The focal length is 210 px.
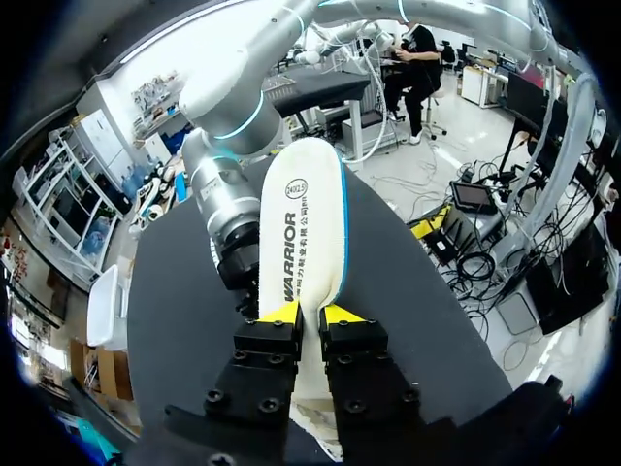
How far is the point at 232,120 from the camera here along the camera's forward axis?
22.1 cm

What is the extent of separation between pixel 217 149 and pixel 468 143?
2399 mm

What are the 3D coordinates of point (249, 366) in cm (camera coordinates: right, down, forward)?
(-2.4, 5.2, 6.2)

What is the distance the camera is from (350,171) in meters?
0.45

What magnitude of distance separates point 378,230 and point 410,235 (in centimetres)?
5.8

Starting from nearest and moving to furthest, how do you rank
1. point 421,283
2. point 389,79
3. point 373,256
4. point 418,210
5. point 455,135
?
point 421,283, point 373,256, point 418,210, point 389,79, point 455,135

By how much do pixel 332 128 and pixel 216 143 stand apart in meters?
1.79

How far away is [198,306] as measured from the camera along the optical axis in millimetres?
326

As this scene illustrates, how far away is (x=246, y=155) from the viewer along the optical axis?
29.9 cm

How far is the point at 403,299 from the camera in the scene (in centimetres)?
26.4

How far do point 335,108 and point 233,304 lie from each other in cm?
199.8

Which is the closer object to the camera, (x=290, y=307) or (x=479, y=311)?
(x=290, y=307)

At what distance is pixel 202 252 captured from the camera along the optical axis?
0.40 metres

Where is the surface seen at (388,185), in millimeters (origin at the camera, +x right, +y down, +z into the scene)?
(571, -319, 1449)

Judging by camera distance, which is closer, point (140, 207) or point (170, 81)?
point (140, 207)

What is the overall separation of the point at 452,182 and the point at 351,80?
2.749 ft

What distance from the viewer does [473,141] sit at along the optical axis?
1.62m

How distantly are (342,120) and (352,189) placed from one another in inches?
68.15

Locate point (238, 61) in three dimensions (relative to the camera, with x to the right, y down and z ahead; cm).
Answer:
(-8.4, -18.9, 16.4)

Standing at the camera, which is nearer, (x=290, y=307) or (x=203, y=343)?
(x=290, y=307)

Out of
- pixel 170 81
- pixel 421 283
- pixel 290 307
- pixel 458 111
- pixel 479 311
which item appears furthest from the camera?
pixel 170 81

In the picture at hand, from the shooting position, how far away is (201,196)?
28.0cm

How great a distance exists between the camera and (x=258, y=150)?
296mm
